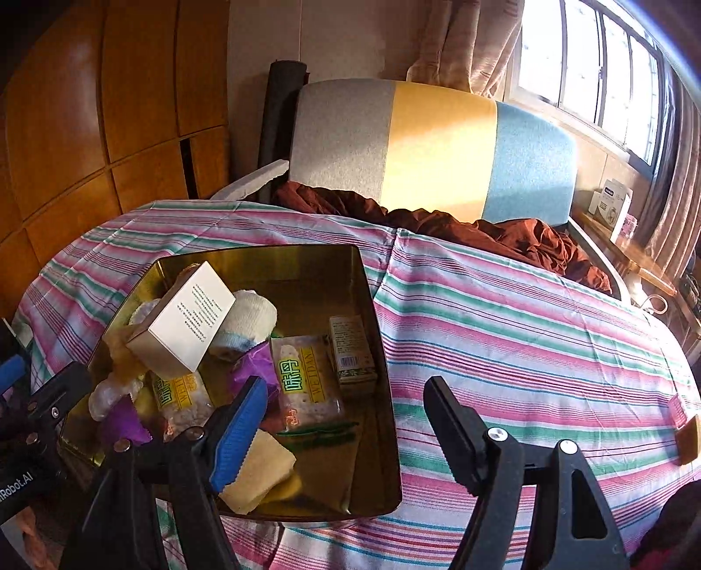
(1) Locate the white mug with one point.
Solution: The camera can't see the white mug from here.
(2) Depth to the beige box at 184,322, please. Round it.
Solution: Looks like 0.18 meters.
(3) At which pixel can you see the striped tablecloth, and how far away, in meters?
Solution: 526,333, 0.29 meters
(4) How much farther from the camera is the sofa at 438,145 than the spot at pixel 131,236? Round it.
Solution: Depth difference is 0.30 meters.
